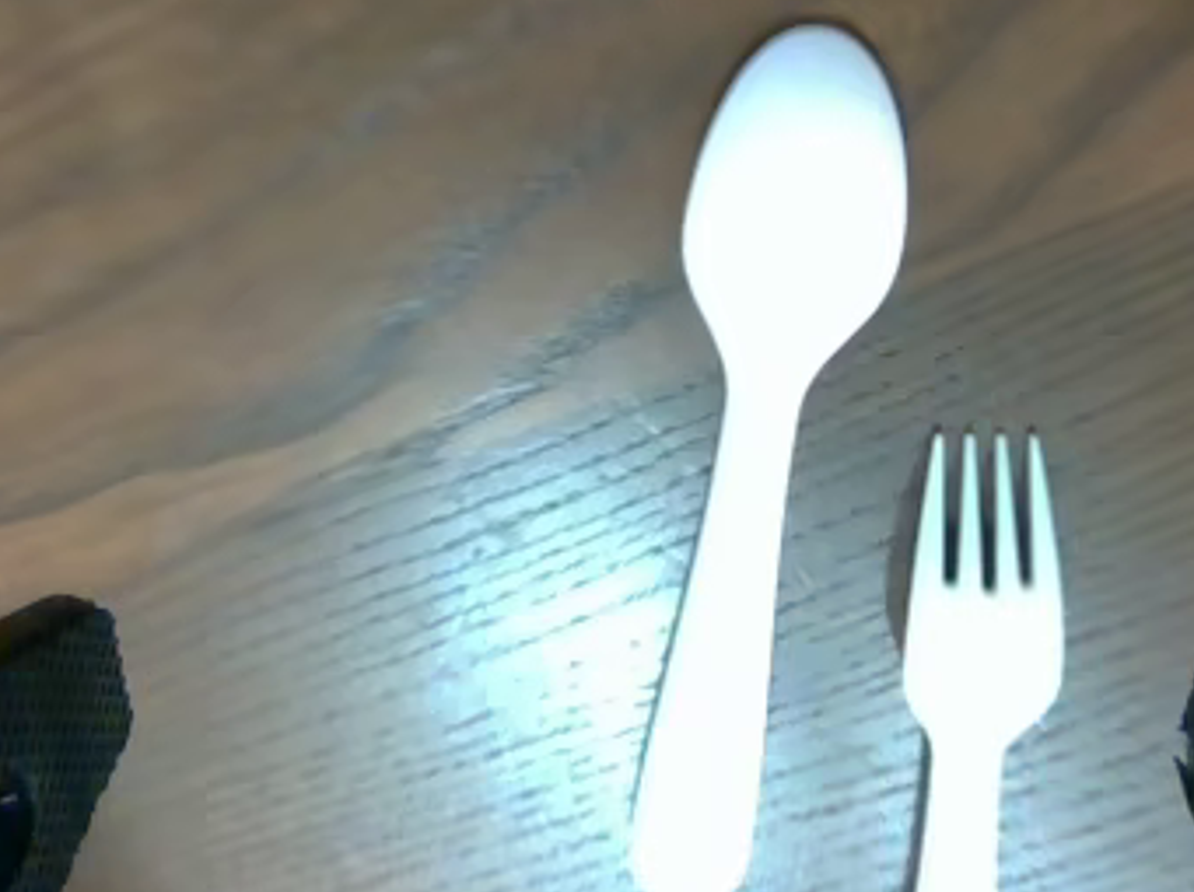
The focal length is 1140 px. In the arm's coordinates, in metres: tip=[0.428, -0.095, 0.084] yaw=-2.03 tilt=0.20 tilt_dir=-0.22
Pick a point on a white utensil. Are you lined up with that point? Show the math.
White utensil: at (800, 173)
Where the gripper would land: (674, 363)
Gap right in the picture: about 0.019 m
Gap up in the picture: about 0.033 m
Picture right, in the arm's axes = (cos(yaw), sin(yaw)) = (cos(-2.03), sin(-2.03)) = (-0.443, -0.896)
Picture up, in the arm's axes = (-sin(yaw), cos(yaw)) = (0.896, -0.443)
Move = gap right * picture right + gap up * picture up = 0.019 * (-0.443, -0.896) + 0.033 * (0.896, -0.443) = (0.021, -0.032) m
New position = tip + move = (0.428, -0.095) + (0.021, -0.032) = (0.449, -0.127) m
Distance to move = sqrt(0.021^2 + (-0.032)^2) = 0.038 m
Lined up (within 0.02 m)? 0.038 >= 0.02, so no
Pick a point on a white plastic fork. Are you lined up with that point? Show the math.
White plastic fork: at (985, 627)
Where the gripper would land: (674, 363)
Gap right in the picture: about 0.052 m
Gap up in the picture: about -0.041 m
Picture right, in the arm's axes = (cos(yaw), sin(yaw)) = (cos(-2.03), sin(-2.03)) = (-0.443, -0.896)
Picture up, in the arm's axes = (-sin(yaw), cos(yaw)) = (0.896, -0.443)
Move = gap right * picture right + gap up * picture up = 0.052 * (-0.443, -0.896) + (-0.041) * (0.896, -0.443) = (-0.060, -0.028) m
New position = tip + move = (0.428, -0.095) + (-0.060, -0.028) = (0.368, -0.123) m
Distance to move = sqrt((-0.060)^2 + (-0.028)^2) = 0.066 m
Lined up (within 0.02 m)? 0.066 >= 0.02, so no
